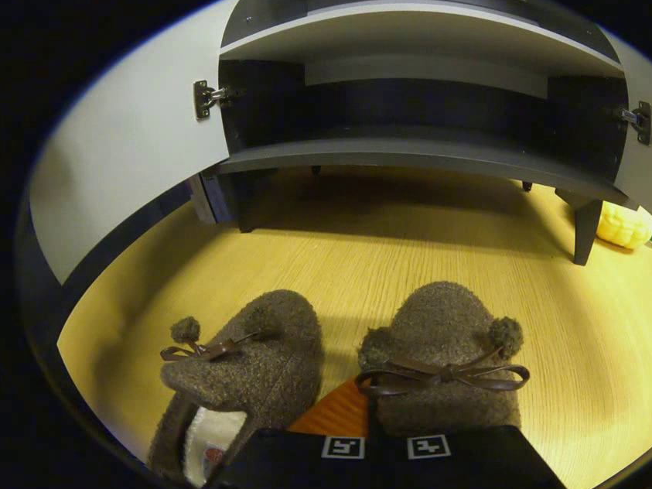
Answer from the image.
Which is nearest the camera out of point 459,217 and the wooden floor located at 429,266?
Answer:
The wooden floor located at 429,266.
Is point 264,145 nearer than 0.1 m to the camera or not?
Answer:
Nope.
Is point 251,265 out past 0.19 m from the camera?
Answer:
Yep.
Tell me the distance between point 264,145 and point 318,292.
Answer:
Approx. 0.237 m.
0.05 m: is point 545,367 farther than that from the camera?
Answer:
Yep.
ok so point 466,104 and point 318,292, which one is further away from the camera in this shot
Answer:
Point 466,104.
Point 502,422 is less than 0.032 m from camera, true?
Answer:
Nope.
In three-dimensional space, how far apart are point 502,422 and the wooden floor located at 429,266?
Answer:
Approx. 0.182 m.
